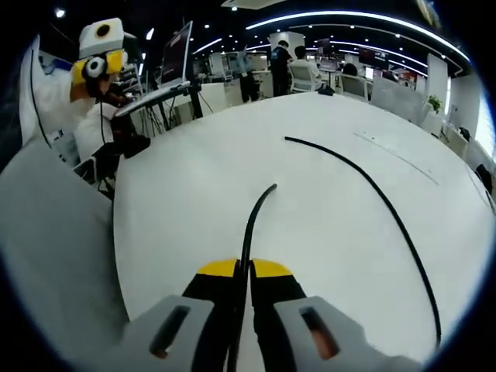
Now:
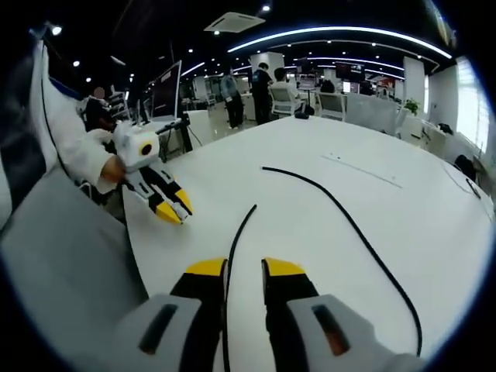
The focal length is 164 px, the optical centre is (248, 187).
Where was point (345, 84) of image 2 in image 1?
[367, 70]
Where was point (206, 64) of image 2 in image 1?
[223, 40]
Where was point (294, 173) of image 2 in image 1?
[323, 147]
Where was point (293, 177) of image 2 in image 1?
[321, 151]
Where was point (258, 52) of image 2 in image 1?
[278, 31]
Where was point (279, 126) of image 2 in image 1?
[303, 99]
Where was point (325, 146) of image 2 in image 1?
[355, 123]
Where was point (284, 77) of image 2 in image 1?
[304, 57]
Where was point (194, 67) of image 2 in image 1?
[210, 42]
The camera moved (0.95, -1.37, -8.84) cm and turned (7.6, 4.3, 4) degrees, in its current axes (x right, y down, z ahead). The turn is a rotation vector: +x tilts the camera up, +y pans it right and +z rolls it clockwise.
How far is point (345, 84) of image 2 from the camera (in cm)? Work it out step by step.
Same point in image 1: (367, 70)
Lens distortion: too large to triangulate
Depth ≈ 230.9 cm
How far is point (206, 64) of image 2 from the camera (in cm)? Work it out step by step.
Same point in image 1: (223, 40)
Lens distortion: too large to triangulate
Depth ≈ 453.8 cm
